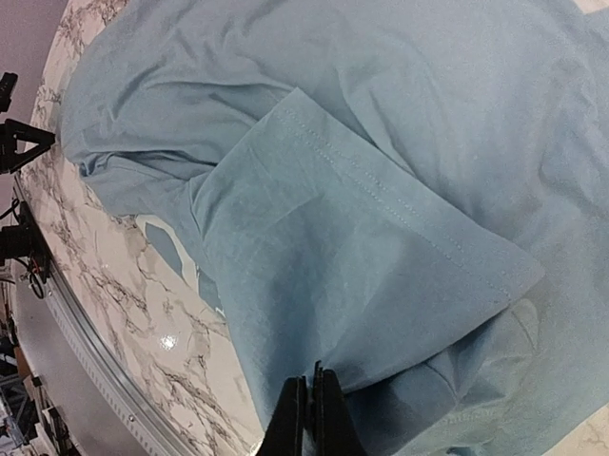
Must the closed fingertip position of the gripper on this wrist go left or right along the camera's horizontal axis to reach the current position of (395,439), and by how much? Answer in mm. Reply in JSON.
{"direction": "right", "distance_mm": 42}

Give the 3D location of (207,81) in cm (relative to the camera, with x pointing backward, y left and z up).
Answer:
(-23.6, 7.0, 11.4)

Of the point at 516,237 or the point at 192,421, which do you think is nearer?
the point at 516,237

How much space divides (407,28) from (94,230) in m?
0.385

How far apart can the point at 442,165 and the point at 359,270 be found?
0.245ft

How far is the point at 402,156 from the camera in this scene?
178mm

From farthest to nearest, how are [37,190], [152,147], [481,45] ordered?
[37,190], [152,147], [481,45]

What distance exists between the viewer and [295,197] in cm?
19.5

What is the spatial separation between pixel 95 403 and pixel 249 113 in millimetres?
528

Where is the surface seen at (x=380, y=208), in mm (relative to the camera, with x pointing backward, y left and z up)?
(-173, -45, 9)

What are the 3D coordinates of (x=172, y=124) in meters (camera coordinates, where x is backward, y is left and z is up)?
(-0.254, 0.104, 0.085)

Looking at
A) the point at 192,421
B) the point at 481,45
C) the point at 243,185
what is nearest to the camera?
the point at 481,45

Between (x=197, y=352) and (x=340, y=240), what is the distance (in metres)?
0.182

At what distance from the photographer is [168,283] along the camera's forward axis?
0.283 m

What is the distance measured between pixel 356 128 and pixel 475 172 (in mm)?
75

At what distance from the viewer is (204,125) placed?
0.241 metres

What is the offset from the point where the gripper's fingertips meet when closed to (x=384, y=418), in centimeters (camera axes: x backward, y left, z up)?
(-2.4, -3.6, -2.9)

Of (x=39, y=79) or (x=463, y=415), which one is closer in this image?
(x=463, y=415)

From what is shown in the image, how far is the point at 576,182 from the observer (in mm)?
131

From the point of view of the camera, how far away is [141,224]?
0.298m

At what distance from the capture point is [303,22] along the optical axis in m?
0.201

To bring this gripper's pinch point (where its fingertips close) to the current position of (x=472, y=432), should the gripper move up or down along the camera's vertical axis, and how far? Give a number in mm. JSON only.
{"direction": "down", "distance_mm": 80}

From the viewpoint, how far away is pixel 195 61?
0.245 metres

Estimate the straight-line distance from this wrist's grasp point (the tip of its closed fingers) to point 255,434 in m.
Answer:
0.210

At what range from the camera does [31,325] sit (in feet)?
1.901

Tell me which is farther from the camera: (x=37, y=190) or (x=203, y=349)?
(x=37, y=190)

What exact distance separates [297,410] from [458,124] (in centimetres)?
16.2
